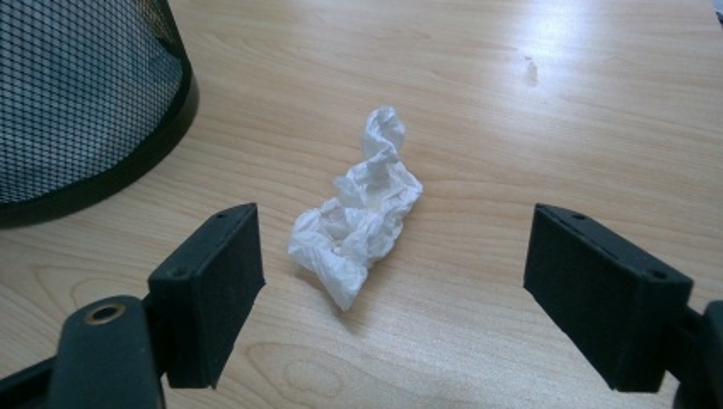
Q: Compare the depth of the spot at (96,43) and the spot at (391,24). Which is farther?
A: That would be the spot at (391,24).
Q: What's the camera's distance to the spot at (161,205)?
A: I'd estimate 8.4 inches.
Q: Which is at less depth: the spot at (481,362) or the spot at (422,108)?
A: The nearer one is the spot at (481,362).
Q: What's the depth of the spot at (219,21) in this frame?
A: That's 13.9 inches.
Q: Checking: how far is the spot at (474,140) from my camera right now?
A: About 9.2 inches from the camera.
